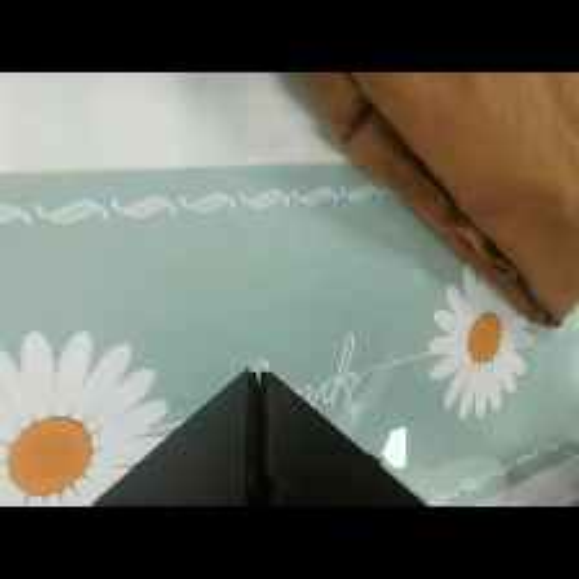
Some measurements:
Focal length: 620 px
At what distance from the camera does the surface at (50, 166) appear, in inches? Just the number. 10.9
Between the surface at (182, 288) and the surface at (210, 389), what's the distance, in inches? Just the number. 2.3
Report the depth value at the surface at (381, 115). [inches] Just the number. 14.5
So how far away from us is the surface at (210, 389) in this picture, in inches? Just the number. 13.1
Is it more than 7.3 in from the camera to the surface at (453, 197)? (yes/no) Yes
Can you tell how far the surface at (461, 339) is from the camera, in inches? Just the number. 17.5
